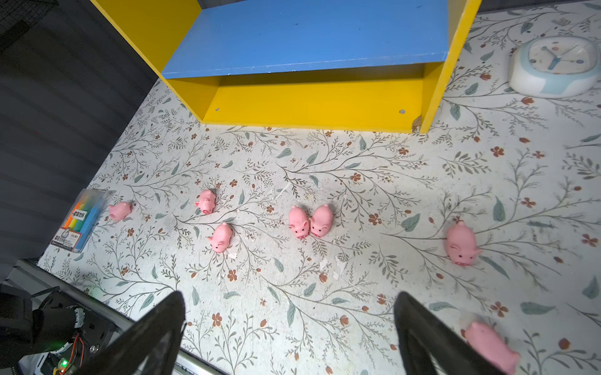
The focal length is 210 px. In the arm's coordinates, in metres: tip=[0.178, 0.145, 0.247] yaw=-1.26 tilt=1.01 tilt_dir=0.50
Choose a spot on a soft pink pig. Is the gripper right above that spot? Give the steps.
Soft pink pig: at (322, 216)
Spot straight below the gripper: (337, 306)
Offset right in the image: about -0.007 m
Offset up in the image: about 0.115 m
Image right, in the arm's axes = (cos(yaw), sin(yaw)) = (cos(-1.26), sin(-1.26)) = (0.306, -0.952)
Image up, in the arm's axes = (-sin(yaw), cos(yaw)) = (0.952, 0.306)
Move = offset right * image right + offset up * image up = -0.007 * (0.306, -0.952) + 0.115 * (0.952, 0.306) = (0.107, 0.042) m
New position = tip + move = (0.178, 0.145) + (0.107, 0.042) = (0.285, 0.187) m
Distance to move = sqrt(0.107^2 + 0.042^2) = 0.115 m
Lined up (within 0.02 m)? 0.115 >= 0.02, so no
